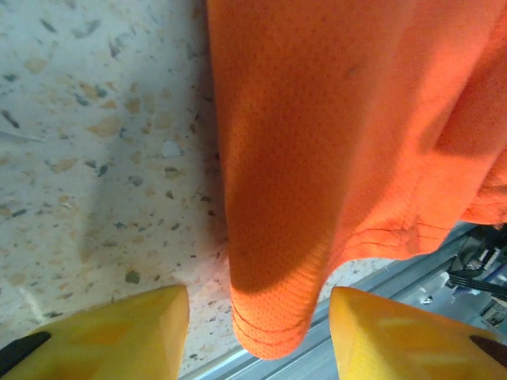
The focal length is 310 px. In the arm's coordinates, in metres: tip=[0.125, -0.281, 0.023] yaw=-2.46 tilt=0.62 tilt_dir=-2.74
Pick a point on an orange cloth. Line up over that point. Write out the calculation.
Orange cloth: at (335, 174)
Spot straight below the gripper: (257, 302)
Error right in the image ≈ 0.010 m
Error up in the image ≈ 0.049 m
Image right, in the arm's axes = (cos(yaw), sin(yaw)) = (cos(-2.46), sin(-2.46)) = (-0.777, -0.630)
Image up, in the arm's axes = (-sin(yaw), cos(yaw)) = (0.630, -0.777)
Move = error right × image right + error up × image up = 0.010 × (-0.777, -0.630) + 0.049 × (0.630, -0.777) = (0.023, -0.044) m
Goal = tip + move = (0.125, -0.281) + (0.023, -0.044) = (0.148, -0.325) m
Length of the move = √(0.023² + (-0.044)²) = 0.050 m
Already lined up (within 0.02 m)? 0.050 ≥ 0.02, so no
